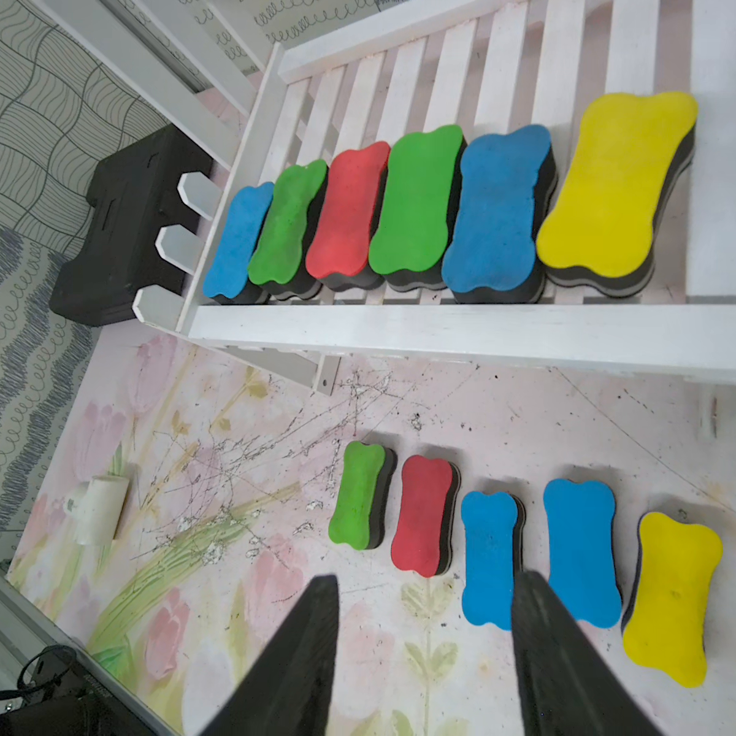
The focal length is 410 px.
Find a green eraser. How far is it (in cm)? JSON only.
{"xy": [359, 517], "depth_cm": 30.1}
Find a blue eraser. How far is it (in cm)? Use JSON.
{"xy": [579, 504], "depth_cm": 24.1}
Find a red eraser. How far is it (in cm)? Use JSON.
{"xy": [420, 550], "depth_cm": 27.5}
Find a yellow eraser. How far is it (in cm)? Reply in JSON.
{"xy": [678, 548], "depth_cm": 21.4}
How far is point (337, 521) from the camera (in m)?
0.308
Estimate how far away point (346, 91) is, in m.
0.276
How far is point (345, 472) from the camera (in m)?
0.318
